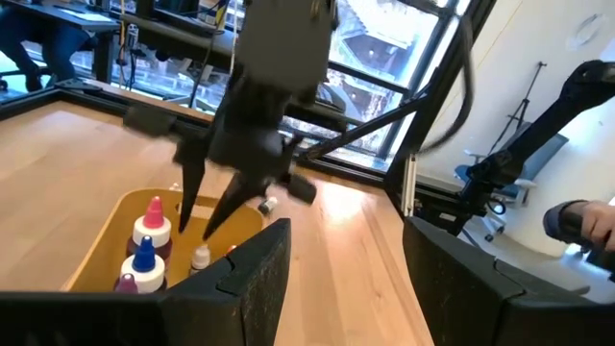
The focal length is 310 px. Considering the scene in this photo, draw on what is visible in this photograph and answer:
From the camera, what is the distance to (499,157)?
0.719 metres

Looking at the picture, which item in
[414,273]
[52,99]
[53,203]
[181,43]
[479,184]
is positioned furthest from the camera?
[181,43]

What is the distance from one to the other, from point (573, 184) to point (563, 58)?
3.553 ft

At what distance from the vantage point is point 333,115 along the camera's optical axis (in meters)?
0.995

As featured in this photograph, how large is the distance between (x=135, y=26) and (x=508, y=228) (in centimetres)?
335.2

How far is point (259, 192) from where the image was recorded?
0.291 meters

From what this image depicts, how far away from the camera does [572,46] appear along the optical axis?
2.604 meters

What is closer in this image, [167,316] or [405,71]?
[167,316]

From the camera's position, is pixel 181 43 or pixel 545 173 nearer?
pixel 181 43

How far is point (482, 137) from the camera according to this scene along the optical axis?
2971 millimetres

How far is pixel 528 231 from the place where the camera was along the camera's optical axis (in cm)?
284.7

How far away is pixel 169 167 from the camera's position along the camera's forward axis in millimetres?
509

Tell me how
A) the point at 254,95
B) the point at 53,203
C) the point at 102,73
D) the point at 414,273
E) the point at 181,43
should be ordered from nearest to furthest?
the point at 414,273 → the point at 254,95 → the point at 53,203 → the point at 181,43 → the point at 102,73

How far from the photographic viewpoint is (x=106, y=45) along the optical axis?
169.9 centimetres

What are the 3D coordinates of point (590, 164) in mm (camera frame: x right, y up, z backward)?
(2275, 94, -2499)

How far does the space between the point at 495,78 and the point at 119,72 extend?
9.531 feet

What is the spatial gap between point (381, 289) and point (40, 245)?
38.9 centimetres

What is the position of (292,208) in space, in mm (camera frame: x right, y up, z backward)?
(-30, -54, -530)

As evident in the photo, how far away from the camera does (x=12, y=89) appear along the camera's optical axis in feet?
6.931

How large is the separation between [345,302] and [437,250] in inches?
12.83

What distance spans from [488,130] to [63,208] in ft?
10.778

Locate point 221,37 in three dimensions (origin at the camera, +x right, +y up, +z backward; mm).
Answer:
(-266, 414, -926)

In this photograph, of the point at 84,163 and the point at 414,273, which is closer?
the point at 414,273
